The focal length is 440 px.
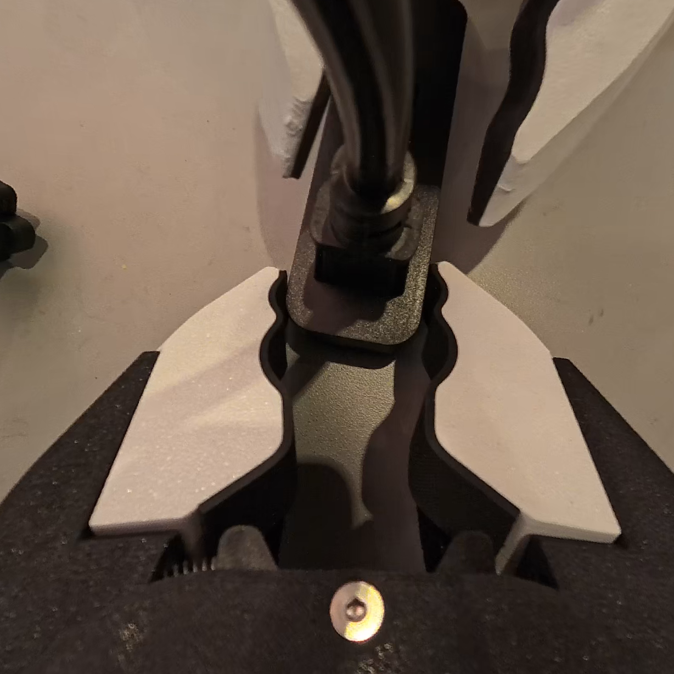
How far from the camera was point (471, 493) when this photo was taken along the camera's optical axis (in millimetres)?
68

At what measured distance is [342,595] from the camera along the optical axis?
0.054 m

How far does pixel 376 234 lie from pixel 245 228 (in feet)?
0.275

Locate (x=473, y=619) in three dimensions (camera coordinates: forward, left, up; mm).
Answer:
(51, -15, -31)

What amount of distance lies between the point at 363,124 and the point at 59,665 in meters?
0.067

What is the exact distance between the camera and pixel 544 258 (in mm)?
145

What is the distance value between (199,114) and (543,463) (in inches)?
6.22

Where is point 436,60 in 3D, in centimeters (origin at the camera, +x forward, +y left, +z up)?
(13.0, -3.2, 8.8)

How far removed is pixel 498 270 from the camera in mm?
145

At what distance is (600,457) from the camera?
71 millimetres

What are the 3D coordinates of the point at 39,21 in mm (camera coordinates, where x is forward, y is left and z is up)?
(167, 114, 123)

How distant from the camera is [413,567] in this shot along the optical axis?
0.134m

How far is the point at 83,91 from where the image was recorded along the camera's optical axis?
6.36 inches

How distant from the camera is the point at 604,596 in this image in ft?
0.183

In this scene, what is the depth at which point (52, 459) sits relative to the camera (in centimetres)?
7.4

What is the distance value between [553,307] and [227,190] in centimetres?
11.9
